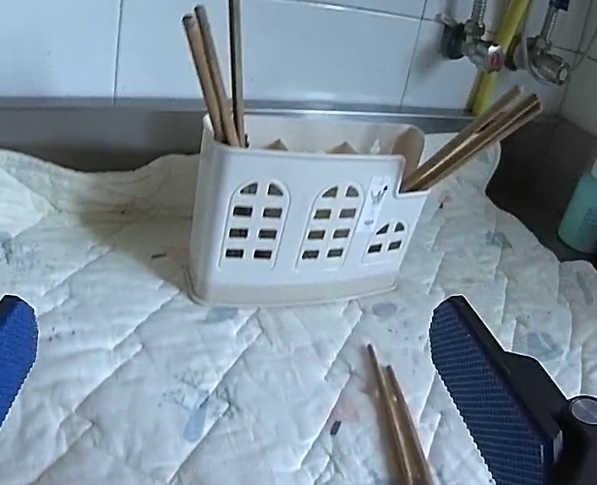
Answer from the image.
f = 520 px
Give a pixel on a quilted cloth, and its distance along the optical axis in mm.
x=102, y=456, 280 mm

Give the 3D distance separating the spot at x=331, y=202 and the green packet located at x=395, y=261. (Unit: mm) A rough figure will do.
The camera can't see the green packet from here.

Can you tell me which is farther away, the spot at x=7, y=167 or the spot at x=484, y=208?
the spot at x=484, y=208

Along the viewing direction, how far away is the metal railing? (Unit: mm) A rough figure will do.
I'd need a view that shows the metal railing, and this one doesn't.

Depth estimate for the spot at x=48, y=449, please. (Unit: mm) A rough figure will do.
271 mm

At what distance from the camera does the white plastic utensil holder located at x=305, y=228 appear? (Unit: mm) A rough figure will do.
398 mm

